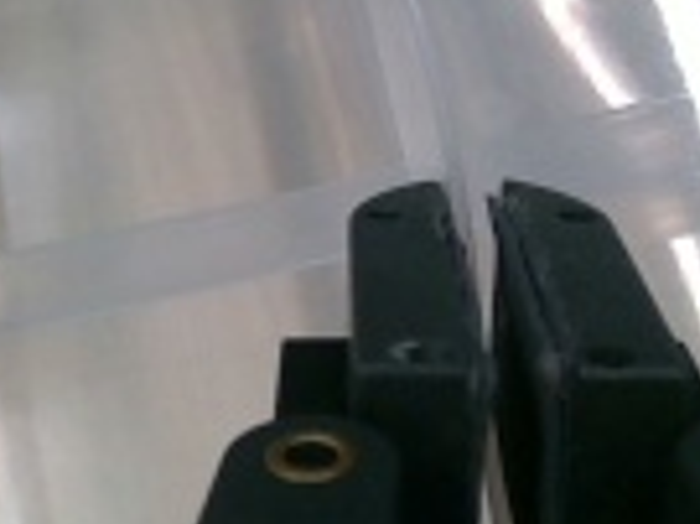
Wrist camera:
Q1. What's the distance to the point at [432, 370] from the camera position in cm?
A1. 8.2

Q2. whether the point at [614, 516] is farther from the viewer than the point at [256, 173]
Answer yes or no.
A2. no

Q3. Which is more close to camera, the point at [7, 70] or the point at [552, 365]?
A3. point at [552, 365]

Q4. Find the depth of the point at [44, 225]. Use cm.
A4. 31.9

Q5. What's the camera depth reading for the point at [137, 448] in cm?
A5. 29.7

